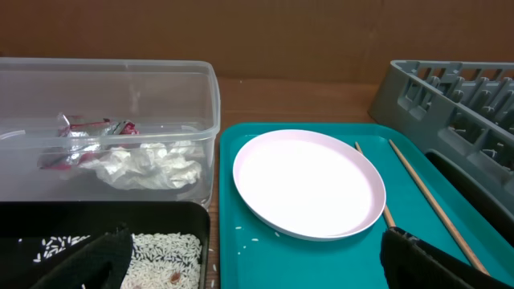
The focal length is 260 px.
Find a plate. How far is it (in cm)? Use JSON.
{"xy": [309, 184], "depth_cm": 33.3}
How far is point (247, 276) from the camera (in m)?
0.24
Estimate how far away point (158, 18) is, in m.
0.52
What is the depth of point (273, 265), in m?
0.25
